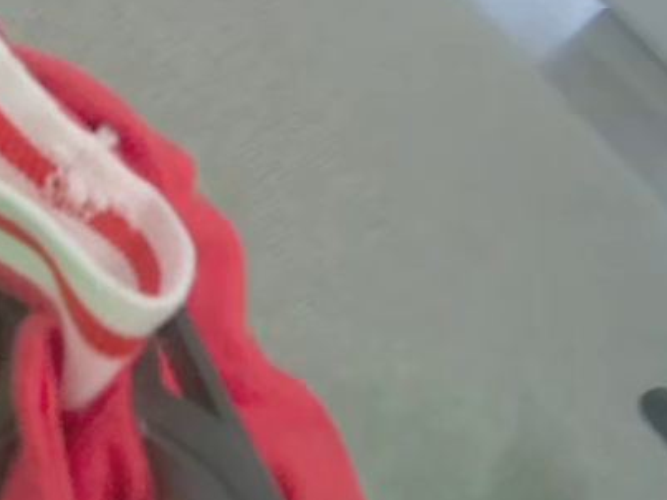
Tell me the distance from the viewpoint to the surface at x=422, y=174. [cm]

Roughly 47.5cm from the viewpoint.

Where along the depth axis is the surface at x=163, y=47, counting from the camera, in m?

About 0.403m.

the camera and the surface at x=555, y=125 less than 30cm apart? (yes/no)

no

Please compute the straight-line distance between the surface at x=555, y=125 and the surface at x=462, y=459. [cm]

Roughly 27.7cm in a straight line.

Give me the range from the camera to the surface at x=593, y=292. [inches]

20.3in from the camera.

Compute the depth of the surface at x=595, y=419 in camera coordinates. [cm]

About 46.1cm from the camera.

